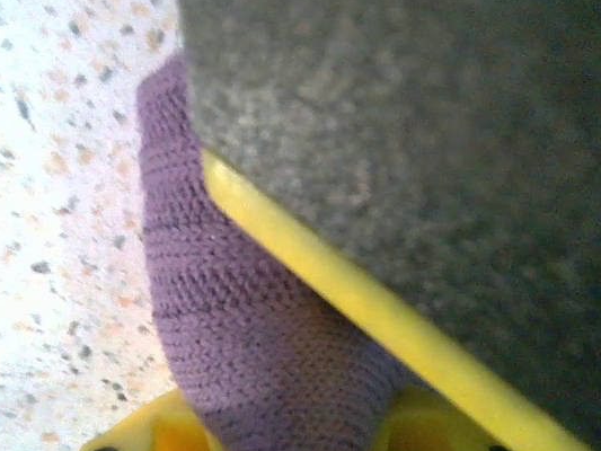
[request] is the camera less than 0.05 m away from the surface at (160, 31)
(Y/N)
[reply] N
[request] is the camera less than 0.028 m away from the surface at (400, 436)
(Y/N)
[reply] N
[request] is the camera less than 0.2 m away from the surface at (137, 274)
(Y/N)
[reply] Y
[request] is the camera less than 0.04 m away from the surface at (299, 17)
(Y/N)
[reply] Y
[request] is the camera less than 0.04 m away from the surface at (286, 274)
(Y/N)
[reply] N
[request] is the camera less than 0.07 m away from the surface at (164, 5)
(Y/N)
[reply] N
